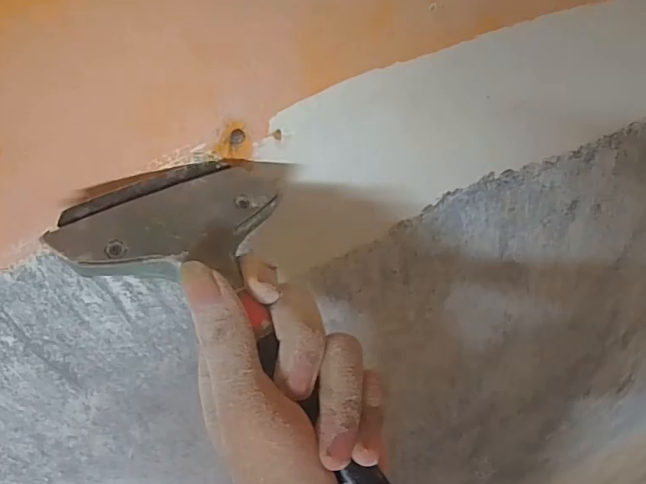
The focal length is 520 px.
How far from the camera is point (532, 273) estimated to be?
15.87 inches

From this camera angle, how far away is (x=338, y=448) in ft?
0.603

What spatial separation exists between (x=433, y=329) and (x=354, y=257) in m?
0.113

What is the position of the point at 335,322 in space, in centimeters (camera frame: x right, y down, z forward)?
(0.8, 5.2, 33.6)

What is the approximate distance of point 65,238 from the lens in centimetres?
19.9

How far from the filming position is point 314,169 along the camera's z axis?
267 mm

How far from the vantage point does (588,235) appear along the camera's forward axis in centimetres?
40.8

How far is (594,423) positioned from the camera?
724 mm

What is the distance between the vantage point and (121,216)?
21.0cm

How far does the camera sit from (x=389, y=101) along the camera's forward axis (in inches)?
10.30

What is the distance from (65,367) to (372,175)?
0.677ft

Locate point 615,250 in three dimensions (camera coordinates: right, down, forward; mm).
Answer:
(283, -5, 444)

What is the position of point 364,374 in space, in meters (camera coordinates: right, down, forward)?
(0.018, 0.055, 0.210)

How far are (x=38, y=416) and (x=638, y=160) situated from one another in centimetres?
49.5

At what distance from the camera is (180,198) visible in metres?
0.223
